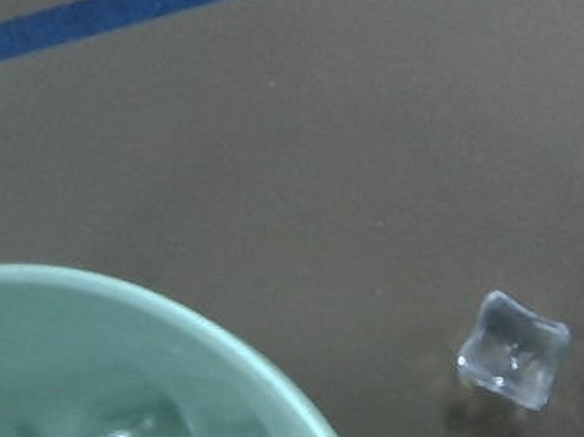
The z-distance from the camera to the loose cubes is 17.8 cm.
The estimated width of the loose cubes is 2.0 cm.
